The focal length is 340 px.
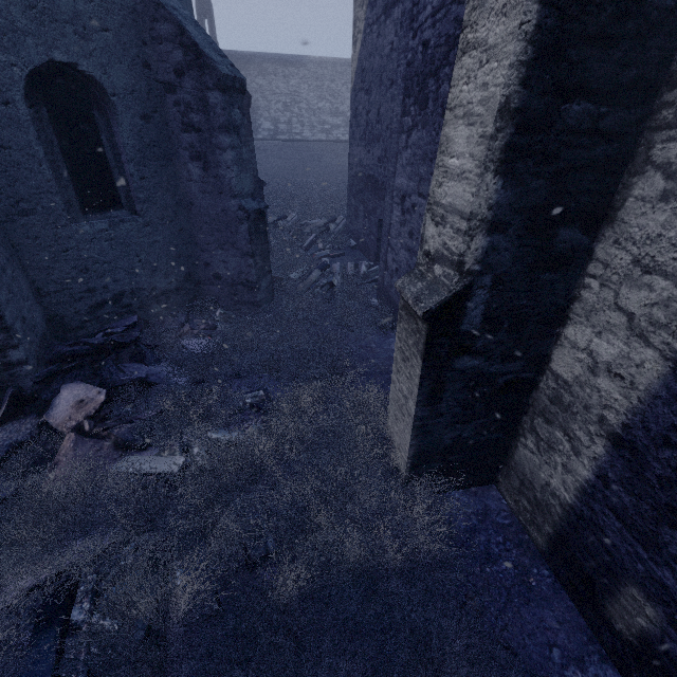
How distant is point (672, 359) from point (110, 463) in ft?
16.2

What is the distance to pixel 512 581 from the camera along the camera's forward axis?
3025 mm

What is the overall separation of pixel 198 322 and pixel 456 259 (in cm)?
557

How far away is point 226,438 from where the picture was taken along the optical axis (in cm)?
409

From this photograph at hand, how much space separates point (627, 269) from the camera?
222cm

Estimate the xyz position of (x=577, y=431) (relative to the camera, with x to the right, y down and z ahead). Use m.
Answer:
(1.91, 0.74, 2.71)

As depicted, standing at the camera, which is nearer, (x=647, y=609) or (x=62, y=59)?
(x=647, y=609)

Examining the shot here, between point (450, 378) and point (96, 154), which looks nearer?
point (450, 378)

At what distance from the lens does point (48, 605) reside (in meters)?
2.61

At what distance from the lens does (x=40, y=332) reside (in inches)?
182

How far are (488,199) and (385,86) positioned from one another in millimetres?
7495

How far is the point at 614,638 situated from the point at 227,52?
38798mm

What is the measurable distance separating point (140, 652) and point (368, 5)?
40.0 feet

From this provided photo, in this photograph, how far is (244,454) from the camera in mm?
3773

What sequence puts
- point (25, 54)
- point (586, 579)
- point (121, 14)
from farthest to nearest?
1. point (121, 14)
2. point (25, 54)
3. point (586, 579)

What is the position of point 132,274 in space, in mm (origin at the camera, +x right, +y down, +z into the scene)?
(-3523, -1096, 5797)

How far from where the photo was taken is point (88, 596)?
2.62 metres

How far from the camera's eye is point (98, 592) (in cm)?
273

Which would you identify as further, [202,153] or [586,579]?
[202,153]

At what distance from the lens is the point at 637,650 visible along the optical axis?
2.37 metres

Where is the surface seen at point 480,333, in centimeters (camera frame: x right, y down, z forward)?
(112, -4, 267)

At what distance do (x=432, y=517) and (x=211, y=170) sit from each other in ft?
19.3

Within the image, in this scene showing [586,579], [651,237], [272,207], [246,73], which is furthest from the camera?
[246,73]
